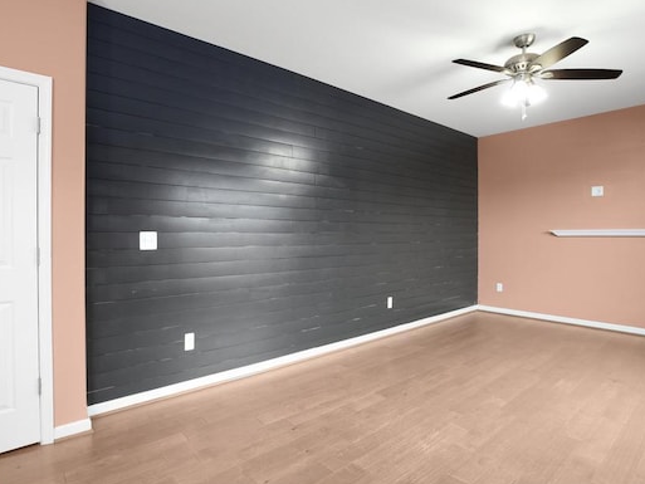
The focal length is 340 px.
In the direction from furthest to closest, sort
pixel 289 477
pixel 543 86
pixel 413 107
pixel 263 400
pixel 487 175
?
pixel 487 175
pixel 413 107
pixel 543 86
pixel 263 400
pixel 289 477

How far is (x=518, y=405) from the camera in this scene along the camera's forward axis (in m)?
2.65

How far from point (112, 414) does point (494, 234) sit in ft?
18.6

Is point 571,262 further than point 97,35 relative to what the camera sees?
Yes

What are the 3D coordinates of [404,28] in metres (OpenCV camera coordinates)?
(0.64, -1.69, 2.70)

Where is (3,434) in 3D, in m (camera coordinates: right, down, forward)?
(-1.82, 1.09, 1.90)

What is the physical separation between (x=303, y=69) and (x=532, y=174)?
13.1ft

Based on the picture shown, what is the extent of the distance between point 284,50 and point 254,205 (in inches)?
55.1

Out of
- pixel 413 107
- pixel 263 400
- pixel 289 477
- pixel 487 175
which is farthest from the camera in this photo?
pixel 487 175

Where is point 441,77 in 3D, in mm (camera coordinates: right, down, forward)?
(1233, -1715, 3575)

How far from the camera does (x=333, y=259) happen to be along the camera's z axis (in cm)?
382

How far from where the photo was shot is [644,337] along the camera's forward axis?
446 cm

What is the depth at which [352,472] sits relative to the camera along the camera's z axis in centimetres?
186

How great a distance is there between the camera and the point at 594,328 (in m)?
4.83

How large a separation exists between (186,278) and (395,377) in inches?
79.4

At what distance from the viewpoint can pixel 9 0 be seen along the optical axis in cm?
186

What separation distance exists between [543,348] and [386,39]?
143 inches

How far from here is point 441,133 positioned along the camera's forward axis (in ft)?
17.2

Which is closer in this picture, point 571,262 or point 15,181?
point 15,181

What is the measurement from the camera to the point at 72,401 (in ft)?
6.95

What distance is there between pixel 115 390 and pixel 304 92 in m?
3.12

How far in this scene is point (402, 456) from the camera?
2.01 metres

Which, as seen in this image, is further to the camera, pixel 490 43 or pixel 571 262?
pixel 571 262
